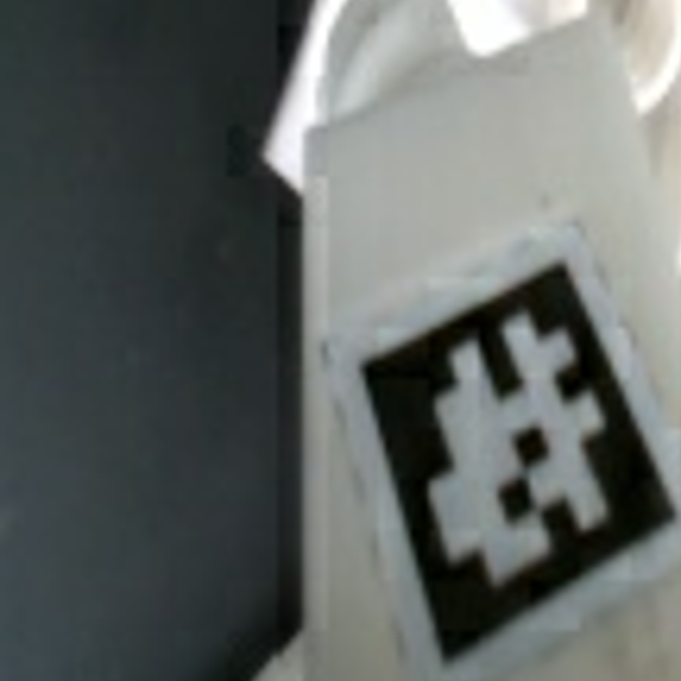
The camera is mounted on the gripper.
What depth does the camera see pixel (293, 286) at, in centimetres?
Close to 27 cm.

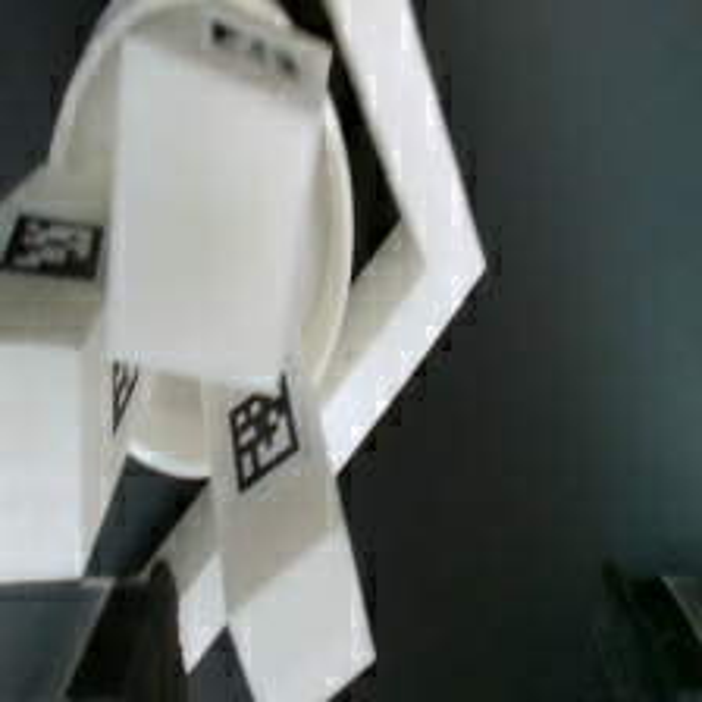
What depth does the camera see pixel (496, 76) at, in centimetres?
Close to 21 cm.

